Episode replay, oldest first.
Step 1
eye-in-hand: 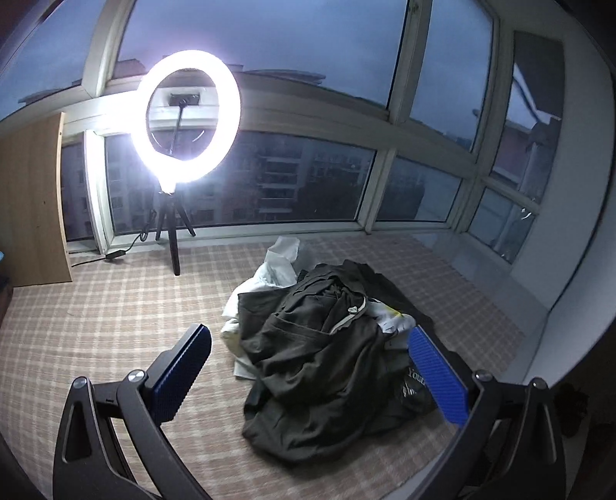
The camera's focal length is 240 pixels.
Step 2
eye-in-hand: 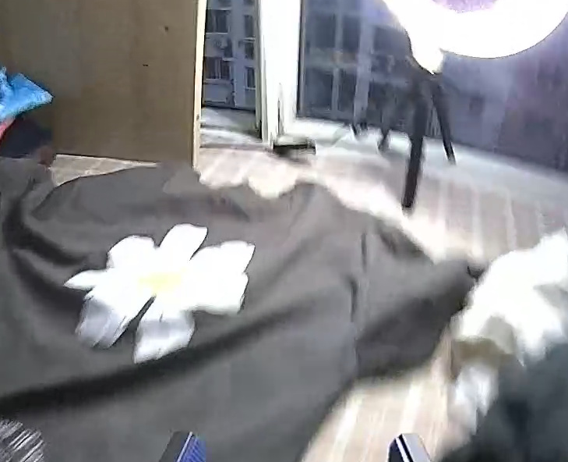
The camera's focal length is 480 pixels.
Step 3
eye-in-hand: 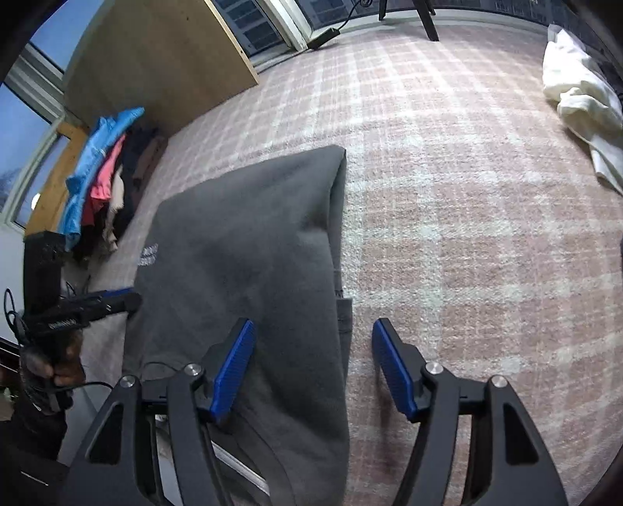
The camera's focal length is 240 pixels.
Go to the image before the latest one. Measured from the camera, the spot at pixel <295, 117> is 0.77 m away.
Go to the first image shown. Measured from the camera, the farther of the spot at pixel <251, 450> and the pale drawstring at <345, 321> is the pale drawstring at <345, 321>.
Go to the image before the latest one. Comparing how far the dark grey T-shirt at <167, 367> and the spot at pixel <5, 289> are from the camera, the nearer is the dark grey T-shirt at <167, 367>.
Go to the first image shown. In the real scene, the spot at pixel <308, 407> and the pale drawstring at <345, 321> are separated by 0.15 m, point to point.
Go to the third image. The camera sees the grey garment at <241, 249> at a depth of 0.15 m.
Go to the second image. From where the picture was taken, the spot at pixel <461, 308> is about 0.43 m away.
